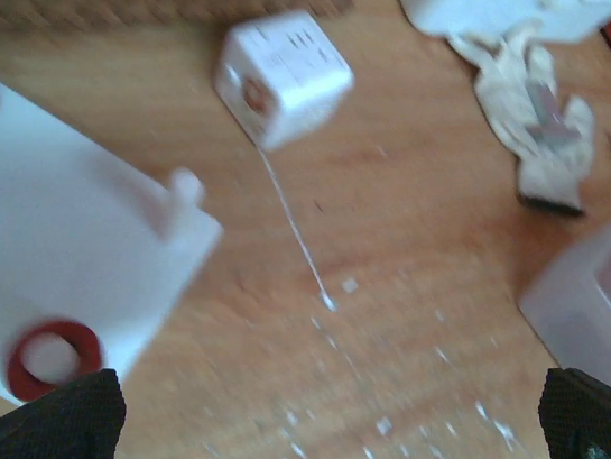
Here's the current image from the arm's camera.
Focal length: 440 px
Along the camera's viewing axis, the white cube @ (284, 77) is 9.7 inches out.
The distance from the camera to the white base plate @ (63, 254) is 8.4 inches.
Looking through the camera, the red spring @ (56, 357) is about 5.8 inches away.
Measured point to point, the bare peg @ (182, 192) and the white base plate @ (63, 254) are 3.0 inches apart.
Measured point to point, pixel (302, 413) and the white cube @ (284, 77) are 7.3 inches apart.
Checking pixel (561, 242) against pixel (40, 280), the farther from the camera turns out to be pixel (561, 242).
Measured from the camera, the bare peg @ (182, 192) is 7.2 inches away.
The camera depth at pixel (290, 24) is 10.3 inches.
